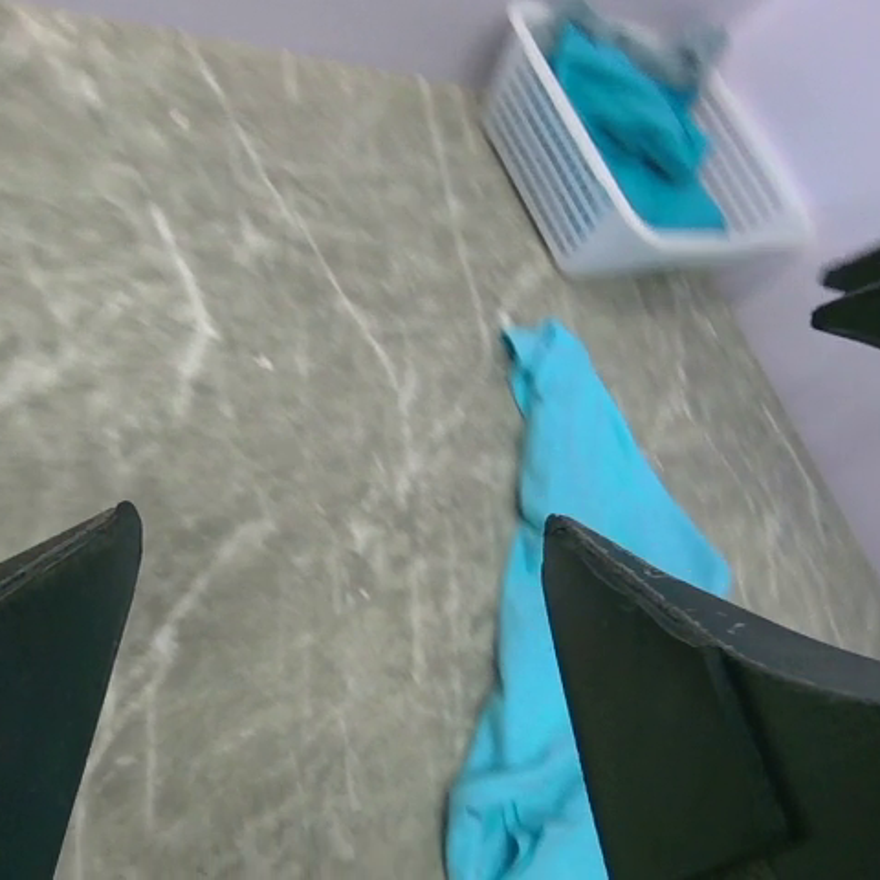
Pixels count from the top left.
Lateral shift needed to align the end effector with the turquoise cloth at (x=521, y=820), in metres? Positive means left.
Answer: -0.091
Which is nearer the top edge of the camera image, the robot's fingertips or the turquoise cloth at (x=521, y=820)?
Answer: the robot's fingertips
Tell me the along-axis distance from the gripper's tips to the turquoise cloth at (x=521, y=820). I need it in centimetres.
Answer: 0.9
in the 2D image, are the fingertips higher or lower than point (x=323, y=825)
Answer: higher
